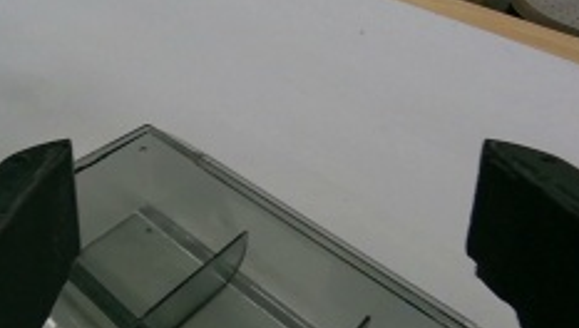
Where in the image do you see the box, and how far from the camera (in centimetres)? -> (247, 309), 22.7 cm
